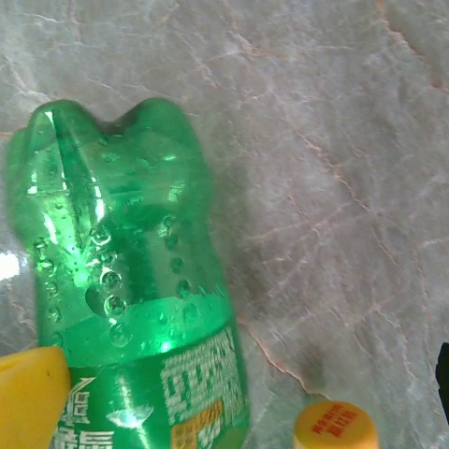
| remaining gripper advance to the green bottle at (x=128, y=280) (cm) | 1.3 |
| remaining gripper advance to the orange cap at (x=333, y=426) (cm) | 1.9 |
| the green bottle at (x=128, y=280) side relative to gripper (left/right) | left |
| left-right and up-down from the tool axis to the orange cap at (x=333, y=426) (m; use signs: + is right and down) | (+0.029, +0.051) |
